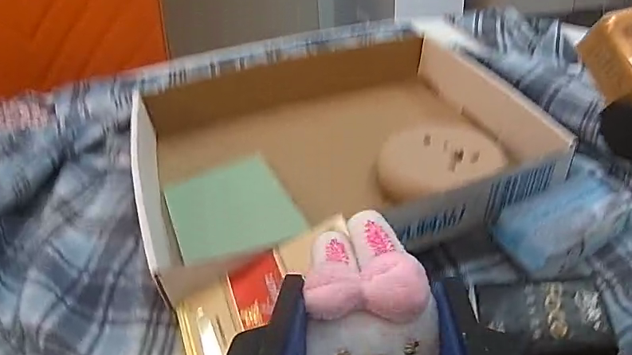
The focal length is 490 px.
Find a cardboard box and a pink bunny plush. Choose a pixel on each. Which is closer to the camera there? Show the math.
Cardboard box: pixel (322, 115), depth ≈ 37.3 cm
Pink bunny plush: pixel (370, 306), depth ≈ 10.7 cm
Comparison: 10.7 < 37.3
Answer: pink bunny plush
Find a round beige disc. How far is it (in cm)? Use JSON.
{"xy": [424, 158], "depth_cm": 30.2}
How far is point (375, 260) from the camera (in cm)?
11.6
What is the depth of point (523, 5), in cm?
149.8
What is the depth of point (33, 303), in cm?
20.5
